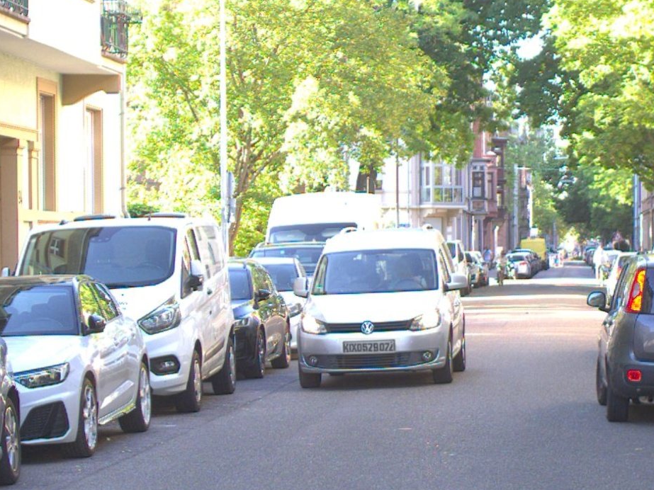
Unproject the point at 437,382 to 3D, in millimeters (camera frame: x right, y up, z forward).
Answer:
(1255, -1544, 27484)

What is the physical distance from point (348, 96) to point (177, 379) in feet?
120

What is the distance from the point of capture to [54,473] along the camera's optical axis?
17.3m

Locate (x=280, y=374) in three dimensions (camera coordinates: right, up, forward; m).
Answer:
(-0.57, -1.59, 29.87)

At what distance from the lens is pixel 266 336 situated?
97.2 ft

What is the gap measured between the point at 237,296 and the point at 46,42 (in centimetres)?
954

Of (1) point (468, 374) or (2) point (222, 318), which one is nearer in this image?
(2) point (222, 318)

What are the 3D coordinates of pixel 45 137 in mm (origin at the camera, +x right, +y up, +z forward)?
(-4168, 1581, 35941)

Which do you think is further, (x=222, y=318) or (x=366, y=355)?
(x=366, y=355)

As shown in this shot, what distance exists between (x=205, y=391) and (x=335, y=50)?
37474mm

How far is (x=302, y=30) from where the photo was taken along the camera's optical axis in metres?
60.7

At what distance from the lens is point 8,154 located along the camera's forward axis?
34.1 meters

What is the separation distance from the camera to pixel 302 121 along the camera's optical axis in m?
61.3

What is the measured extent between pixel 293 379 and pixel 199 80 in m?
34.1

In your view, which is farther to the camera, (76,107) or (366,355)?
(76,107)

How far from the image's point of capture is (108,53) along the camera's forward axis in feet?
119

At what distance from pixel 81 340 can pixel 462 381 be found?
971 cm

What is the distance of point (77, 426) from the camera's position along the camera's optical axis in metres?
18.4

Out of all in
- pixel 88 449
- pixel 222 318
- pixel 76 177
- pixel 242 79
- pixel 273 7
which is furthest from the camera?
pixel 273 7

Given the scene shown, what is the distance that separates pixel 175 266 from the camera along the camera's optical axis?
24171mm

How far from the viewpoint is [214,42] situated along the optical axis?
64680 millimetres

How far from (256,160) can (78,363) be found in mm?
45996

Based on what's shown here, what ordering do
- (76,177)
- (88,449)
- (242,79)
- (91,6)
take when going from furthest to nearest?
1. (242,79)
2. (76,177)
3. (91,6)
4. (88,449)
